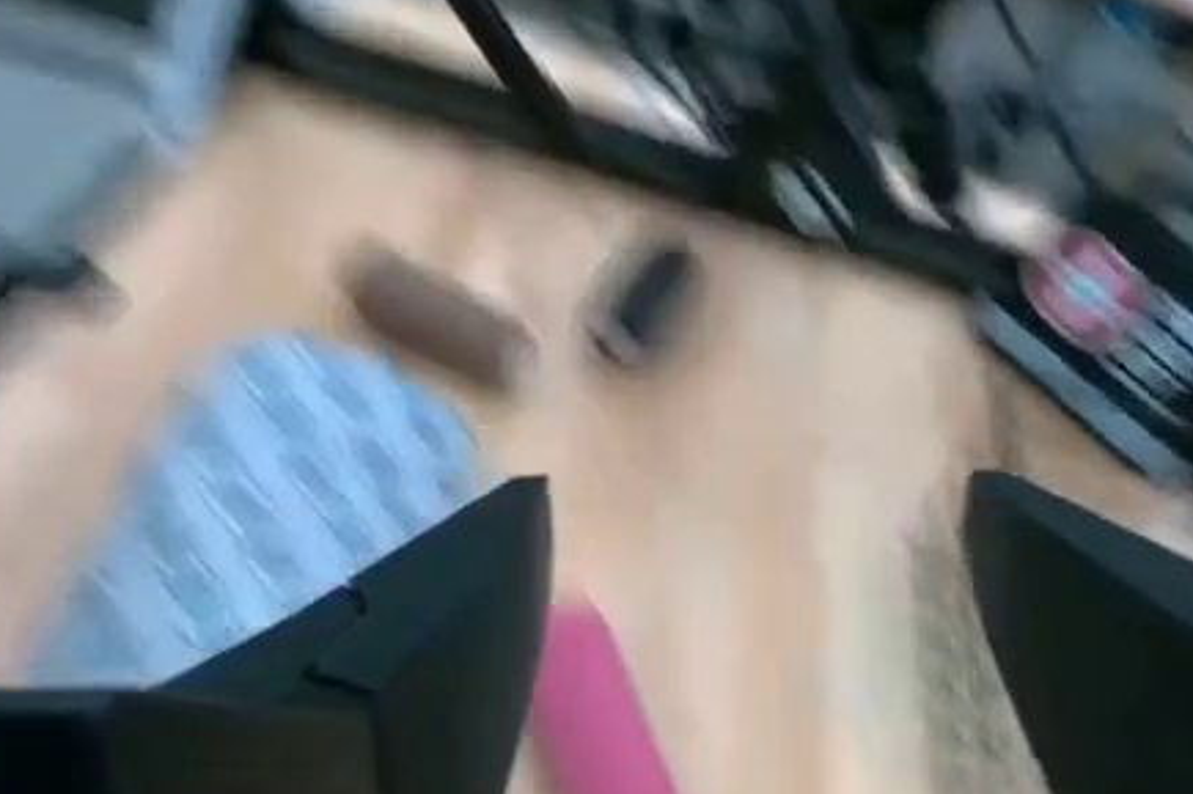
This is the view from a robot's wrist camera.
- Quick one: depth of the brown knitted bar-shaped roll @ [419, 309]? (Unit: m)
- 0.464 metres from the camera.
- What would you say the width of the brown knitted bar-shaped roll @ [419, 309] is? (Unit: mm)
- 43 millimetres or so.
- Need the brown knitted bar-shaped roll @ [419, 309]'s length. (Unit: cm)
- Around 10.8 centimetres, longest side.
